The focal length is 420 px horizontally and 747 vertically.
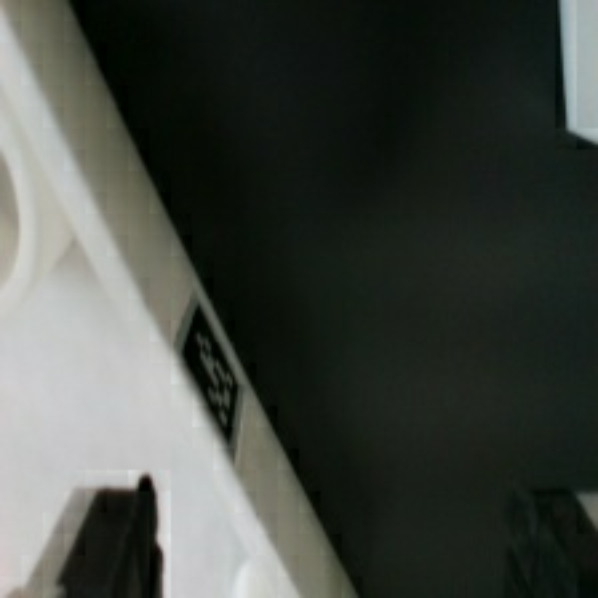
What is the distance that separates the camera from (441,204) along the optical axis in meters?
0.13

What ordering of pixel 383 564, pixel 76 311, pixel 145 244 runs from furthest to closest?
pixel 383 564 > pixel 76 311 > pixel 145 244

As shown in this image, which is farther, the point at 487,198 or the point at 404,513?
the point at 404,513

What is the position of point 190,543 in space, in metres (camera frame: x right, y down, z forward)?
(-0.040, 0.050, 0.152)

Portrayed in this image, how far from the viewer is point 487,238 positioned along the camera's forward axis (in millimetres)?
133

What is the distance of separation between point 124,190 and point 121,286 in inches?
0.69

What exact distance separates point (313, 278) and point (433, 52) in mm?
52

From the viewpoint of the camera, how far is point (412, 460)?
148 mm

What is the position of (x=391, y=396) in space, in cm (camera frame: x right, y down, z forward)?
(3.0, 2.0, 14.3)

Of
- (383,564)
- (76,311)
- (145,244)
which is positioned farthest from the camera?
(383,564)

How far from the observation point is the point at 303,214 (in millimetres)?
130

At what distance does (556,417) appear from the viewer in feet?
0.48

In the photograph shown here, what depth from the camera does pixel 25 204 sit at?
9.9cm

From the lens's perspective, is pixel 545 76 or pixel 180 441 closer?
pixel 545 76

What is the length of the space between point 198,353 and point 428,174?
0.244 feet

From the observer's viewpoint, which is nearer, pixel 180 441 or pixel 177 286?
pixel 177 286

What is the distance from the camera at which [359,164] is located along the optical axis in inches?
5.02

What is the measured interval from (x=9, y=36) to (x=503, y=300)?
0.14 meters

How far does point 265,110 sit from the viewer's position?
124 millimetres

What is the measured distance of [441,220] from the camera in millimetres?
131

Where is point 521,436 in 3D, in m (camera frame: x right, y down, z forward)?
(0.076, 0.028, 0.148)

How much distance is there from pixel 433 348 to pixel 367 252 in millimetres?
30
